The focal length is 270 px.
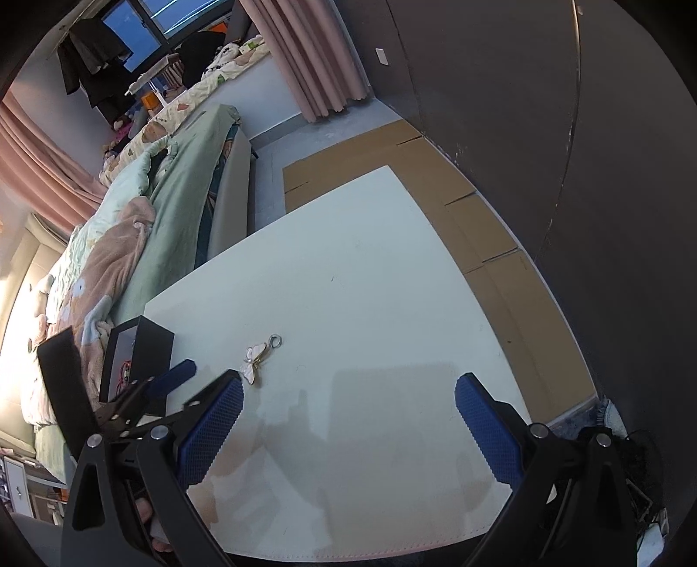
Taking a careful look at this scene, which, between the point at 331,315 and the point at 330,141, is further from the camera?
the point at 330,141

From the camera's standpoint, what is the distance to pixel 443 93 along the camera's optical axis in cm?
63.7

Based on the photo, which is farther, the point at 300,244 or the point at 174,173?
the point at 174,173

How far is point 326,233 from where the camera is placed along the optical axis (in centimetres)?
28.3

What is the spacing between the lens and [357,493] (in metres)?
0.161

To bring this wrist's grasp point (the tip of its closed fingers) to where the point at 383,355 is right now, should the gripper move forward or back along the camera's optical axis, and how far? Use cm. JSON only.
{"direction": "forward", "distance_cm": 7.4}

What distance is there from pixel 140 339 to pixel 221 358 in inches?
4.58

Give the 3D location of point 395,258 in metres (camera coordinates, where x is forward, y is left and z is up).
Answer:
(0.237, -0.043, 0.036)

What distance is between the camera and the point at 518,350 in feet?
1.804

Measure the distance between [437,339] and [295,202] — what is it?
3.407ft

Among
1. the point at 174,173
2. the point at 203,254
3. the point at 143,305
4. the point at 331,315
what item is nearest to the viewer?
the point at 331,315

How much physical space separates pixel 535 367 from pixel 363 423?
1.812ft

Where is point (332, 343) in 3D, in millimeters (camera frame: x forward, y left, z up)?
(224, 13, -37)

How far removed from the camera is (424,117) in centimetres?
88.8

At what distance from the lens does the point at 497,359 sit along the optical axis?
167 millimetres

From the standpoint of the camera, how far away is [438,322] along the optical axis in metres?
0.197

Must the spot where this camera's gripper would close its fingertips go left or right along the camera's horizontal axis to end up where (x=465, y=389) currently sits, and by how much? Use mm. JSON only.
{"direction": "right", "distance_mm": 47}

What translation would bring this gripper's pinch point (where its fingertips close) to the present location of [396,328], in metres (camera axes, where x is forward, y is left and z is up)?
(0.079, -0.037, 0.013)

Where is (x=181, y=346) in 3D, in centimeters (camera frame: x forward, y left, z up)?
(29.3, 21.4, -6.2)

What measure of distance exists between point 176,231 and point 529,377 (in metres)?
0.913

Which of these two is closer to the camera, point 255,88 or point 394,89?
point 394,89

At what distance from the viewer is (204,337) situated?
0.284m

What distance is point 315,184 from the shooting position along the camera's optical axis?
109.7cm

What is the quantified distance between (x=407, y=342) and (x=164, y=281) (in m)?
0.495

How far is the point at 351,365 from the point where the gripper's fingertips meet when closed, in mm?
82

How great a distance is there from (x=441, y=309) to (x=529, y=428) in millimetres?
143

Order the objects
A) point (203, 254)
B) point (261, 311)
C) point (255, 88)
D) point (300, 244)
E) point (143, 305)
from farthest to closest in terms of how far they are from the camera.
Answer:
point (255, 88) > point (203, 254) > point (143, 305) > point (300, 244) > point (261, 311)
